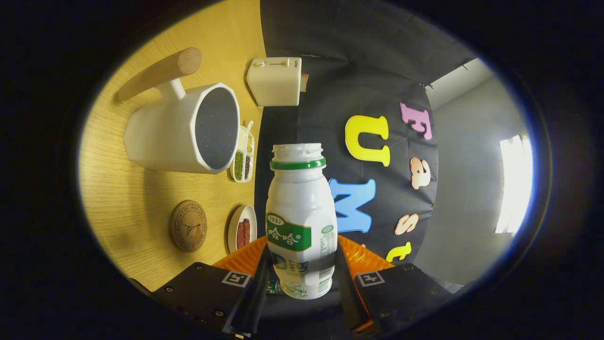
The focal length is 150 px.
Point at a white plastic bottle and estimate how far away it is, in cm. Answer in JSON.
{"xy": [300, 227], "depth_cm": 8.7}
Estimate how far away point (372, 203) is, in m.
0.608
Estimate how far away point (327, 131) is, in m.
0.612
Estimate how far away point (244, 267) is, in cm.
8.1
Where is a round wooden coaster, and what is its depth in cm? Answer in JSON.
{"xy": [187, 227], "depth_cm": 15.5}
